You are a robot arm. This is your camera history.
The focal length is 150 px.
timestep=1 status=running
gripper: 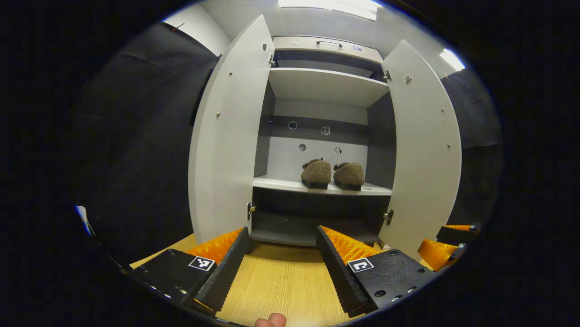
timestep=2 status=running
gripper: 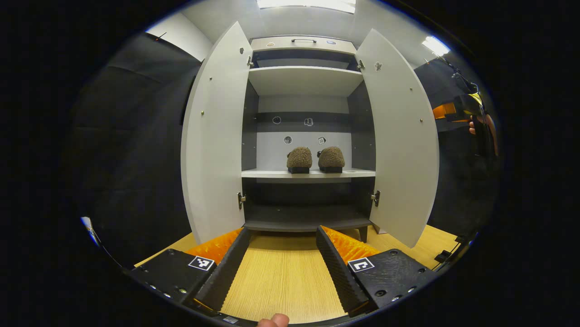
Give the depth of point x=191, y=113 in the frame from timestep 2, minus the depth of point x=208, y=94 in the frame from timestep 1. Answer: 2.9 cm
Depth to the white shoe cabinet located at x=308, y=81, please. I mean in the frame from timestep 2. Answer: 58.5 cm
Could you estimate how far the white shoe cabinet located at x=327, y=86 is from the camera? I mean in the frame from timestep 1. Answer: 54.4 cm
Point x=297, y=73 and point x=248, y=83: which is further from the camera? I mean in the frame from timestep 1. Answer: point x=297, y=73
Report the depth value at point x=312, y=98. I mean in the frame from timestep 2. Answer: 73.4 cm
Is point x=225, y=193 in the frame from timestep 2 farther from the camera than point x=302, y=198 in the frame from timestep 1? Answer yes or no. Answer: no
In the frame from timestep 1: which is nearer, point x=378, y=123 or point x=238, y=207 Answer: point x=238, y=207
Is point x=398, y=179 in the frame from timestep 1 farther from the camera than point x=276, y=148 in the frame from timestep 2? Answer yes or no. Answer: no
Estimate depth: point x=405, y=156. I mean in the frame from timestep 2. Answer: 28.5 cm
